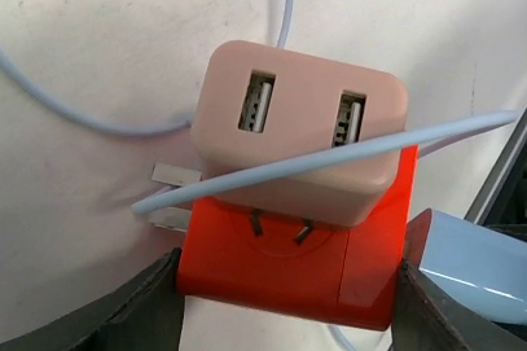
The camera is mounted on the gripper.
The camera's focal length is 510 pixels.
Q1. Turn the image upside down: which of the orange cube socket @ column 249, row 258 or the plug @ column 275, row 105 would now appear higher?
A1. the orange cube socket

Q2. If the items were listed from top to bottom as they appear in the image, would the plug come before the orange cube socket?
A2. yes

